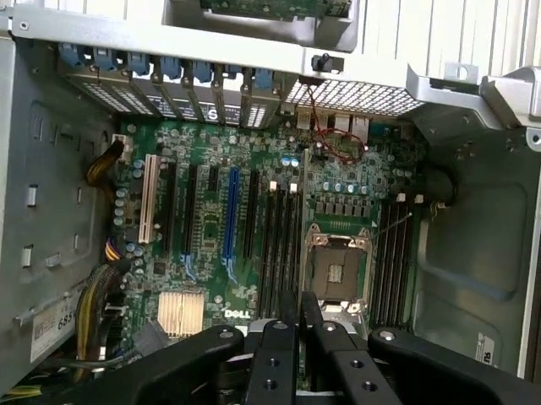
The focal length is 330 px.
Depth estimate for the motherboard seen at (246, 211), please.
13.4 in from the camera.
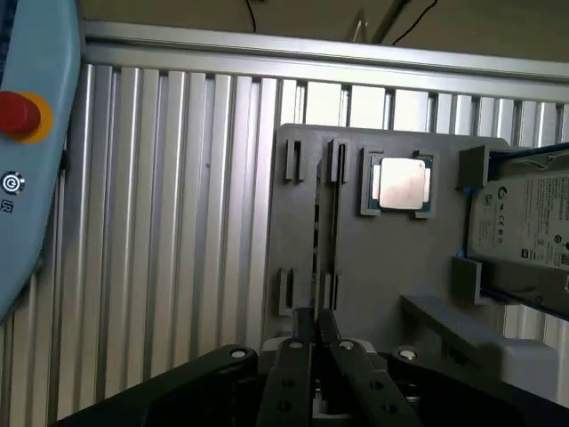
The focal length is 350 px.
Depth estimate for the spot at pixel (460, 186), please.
11.9 in from the camera.
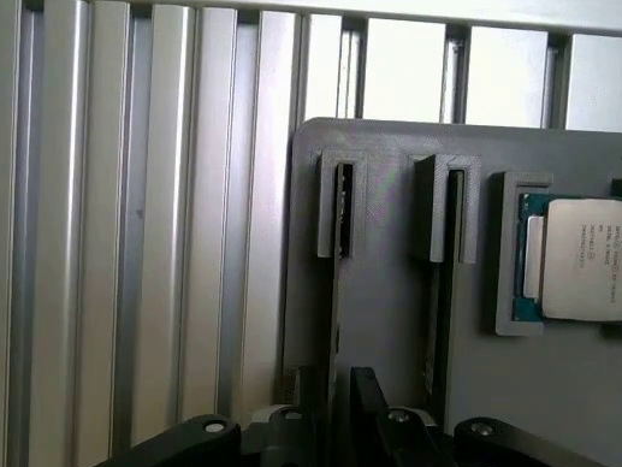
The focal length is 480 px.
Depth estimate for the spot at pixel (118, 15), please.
7.0 in from the camera.
